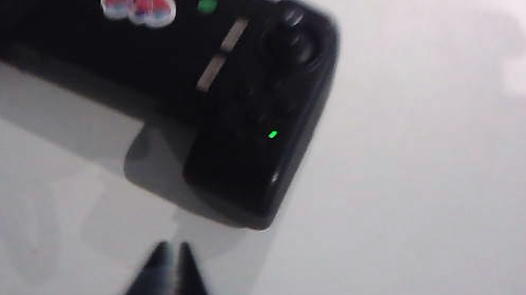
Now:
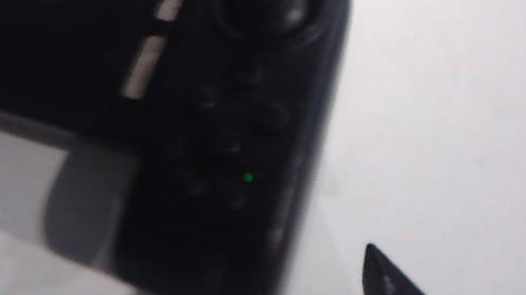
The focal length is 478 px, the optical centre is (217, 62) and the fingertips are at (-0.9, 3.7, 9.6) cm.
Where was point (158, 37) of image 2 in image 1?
[220, 58]
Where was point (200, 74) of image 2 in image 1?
[245, 78]
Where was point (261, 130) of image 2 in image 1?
[279, 111]
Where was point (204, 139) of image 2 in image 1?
[245, 111]
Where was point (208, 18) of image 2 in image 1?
[252, 50]
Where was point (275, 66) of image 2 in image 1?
[290, 80]
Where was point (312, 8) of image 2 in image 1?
[315, 53]
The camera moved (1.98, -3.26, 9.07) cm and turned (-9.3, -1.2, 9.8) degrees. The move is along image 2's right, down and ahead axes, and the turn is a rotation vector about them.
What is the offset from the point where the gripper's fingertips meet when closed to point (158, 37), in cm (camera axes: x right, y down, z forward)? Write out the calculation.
In image 1: (220, 58)
Lens distortion: small
With the camera's turn undone = (220, 58) rotated by (9.3, 1.2, -9.8) degrees = (223, -21)
Shift in x = 223 - 158 = 65 px
Pixels from centre = 223 - 217 = 6 px
Depth = (focal length * move right - pixels from centre * move ahead) / shift = (478 * 1.98 - 6 * 9.07) / 65 = (946.44 - 54.42) / 65 = 892.02 / 65 = 13.7 cm
Right of the camera = (x - centre x) * depth / focal length = (158 - 217) * 13.7 / 478 = -1.7 cm
Down from the camera = (y - centre y) * depth / focal length = (37 - 62) * 13.7 / 478 = -0.7 cm
Offset = (right, down, depth) - fingertips = (-1.7, -0.7, 13.7) - (-0.9, 3.7, 9.6) = (-0.8, -4.4, 4.1) cm
Between the fingers? no
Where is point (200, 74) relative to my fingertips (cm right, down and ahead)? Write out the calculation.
In image 1: (245, 78)
Lens distortion: small
With the camera's turn undone = (245, 78) rotated by (9.3, 1.2, -9.8) degrees = (251, -6)
Shift in y = -6 - 74 = -80 px
Pixels from centre = -6 - 62 = -68 px
Depth = (focal length * move down - pixels from centre * move ahead) / shift = (478 * (-3.26) - (-68) * 9.07) / (-80) = (-1558.28 - (-616.76)) / (-80) = -941.52 / (-80) = 11.8 cm
Right of the camera = (x - centre x) * depth / focal length = (200 - 217) * 11.8 / 478 = -0.4 cm
Down from the camera = (y - centre y) * depth / focal length = (74 - 62) * 11.8 / 478 = 0.3 cm
Offset = (right, down, depth) - fingertips = (-0.4, 0.3, 11.8) - (-0.9, 3.7, 9.6) = (0.5, -3.4, 2.2) cm
Between the fingers? no
